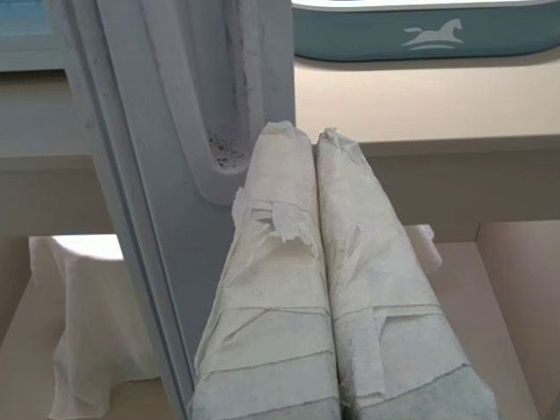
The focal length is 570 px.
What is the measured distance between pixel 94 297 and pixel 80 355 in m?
0.105

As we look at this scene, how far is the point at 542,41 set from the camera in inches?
21.25

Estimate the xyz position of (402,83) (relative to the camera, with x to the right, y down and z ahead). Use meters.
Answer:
(0.111, -0.115, 0.518)

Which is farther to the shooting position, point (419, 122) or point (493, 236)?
point (493, 236)

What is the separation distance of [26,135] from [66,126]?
0.034 meters

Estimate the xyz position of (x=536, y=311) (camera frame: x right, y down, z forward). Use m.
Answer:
(0.350, 0.139, 0.795)

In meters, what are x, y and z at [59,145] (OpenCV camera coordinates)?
(-0.183, -0.053, 0.468)

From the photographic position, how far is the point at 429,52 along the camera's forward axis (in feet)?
1.769

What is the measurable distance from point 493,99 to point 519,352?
50.6cm

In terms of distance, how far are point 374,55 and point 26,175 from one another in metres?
0.333

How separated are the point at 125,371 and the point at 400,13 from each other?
0.607m

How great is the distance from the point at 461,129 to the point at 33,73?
1.330 ft

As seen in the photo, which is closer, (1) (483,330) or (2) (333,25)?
(2) (333,25)

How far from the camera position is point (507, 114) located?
0.474 m

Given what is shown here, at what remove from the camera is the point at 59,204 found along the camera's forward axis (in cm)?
49.9

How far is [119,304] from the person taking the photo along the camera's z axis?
75.1 centimetres

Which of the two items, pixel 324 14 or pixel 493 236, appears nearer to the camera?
pixel 324 14

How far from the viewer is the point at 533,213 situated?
0.516 meters

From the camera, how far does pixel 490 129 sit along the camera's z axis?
0.458 meters

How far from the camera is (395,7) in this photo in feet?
1.682

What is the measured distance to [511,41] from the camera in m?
0.534
